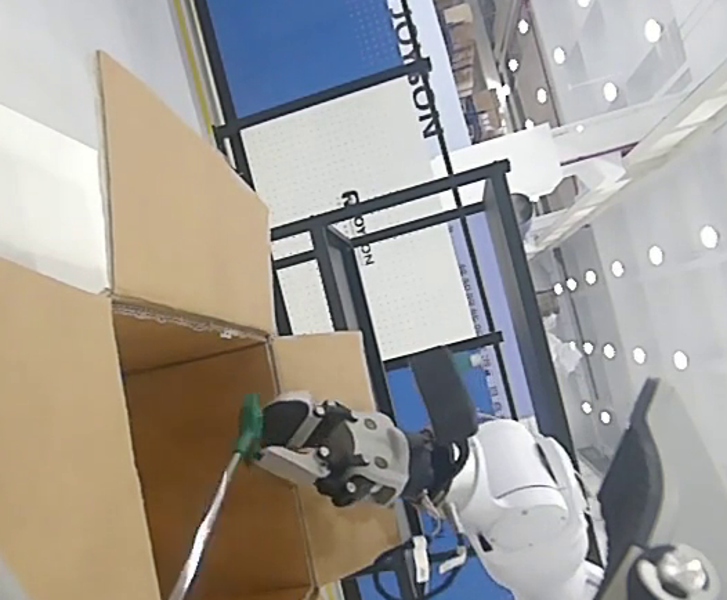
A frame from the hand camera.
Determine whether the surface at (466, 33) is positioned at a distance of less than 10 ft from the camera. Reply YES or NO.
Answer: NO.
Which has the lower depth value, the surface at (105, 398) or the surface at (467, 256)?
Answer: The surface at (105, 398).
what depth is the surface at (593, 152) at
Answer: 18.7 ft.
